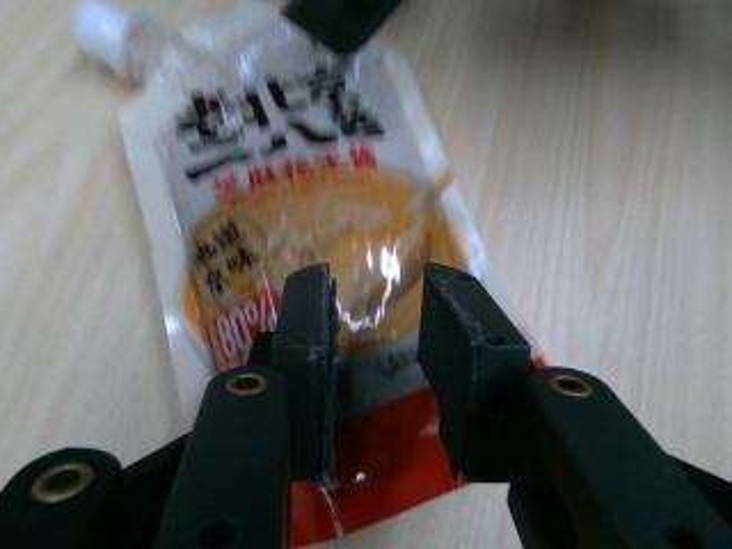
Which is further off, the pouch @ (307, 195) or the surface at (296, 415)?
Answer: the pouch @ (307, 195)
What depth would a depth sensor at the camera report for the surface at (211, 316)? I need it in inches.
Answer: 4.8 inches
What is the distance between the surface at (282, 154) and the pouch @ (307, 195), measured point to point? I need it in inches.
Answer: 0.7 inches
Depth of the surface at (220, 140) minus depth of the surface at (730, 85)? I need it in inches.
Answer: -2.0 inches
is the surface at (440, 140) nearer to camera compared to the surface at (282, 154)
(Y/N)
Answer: N
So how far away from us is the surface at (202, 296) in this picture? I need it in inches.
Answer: 4.9 inches
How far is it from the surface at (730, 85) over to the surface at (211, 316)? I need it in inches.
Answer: 8.1 inches
